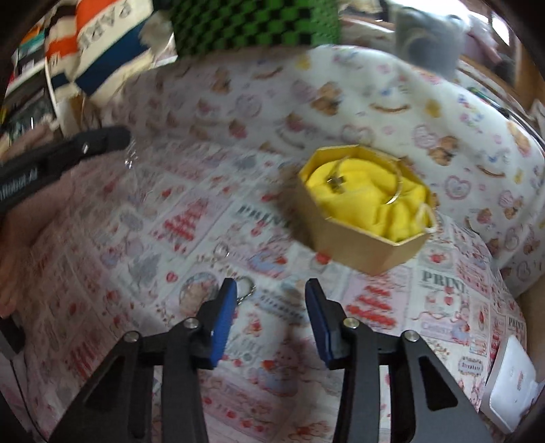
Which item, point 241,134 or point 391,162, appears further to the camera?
point 241,134

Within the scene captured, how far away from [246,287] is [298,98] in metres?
0.190

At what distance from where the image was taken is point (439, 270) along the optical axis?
0.137 meters

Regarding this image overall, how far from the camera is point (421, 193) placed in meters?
0.152

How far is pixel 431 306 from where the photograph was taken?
11.8 cm

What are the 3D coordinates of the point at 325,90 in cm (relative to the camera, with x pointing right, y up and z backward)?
(5.4, 13.8, -16.8)

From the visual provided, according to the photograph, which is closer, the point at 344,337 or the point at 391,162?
the point at 344,337

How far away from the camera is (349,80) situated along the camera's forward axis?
0.148m

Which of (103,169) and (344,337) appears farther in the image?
(103,169)

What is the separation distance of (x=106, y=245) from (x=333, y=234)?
8.30 inches

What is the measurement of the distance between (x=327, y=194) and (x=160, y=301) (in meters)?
0.158

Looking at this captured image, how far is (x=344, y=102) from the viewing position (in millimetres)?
168

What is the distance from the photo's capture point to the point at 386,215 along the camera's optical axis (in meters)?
0.154

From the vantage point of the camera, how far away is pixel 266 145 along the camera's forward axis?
256mm

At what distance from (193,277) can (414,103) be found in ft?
0.804

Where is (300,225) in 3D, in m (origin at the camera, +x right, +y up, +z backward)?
(0.025, 0.004, -0.177)

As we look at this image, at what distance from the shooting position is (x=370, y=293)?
0.135 metres
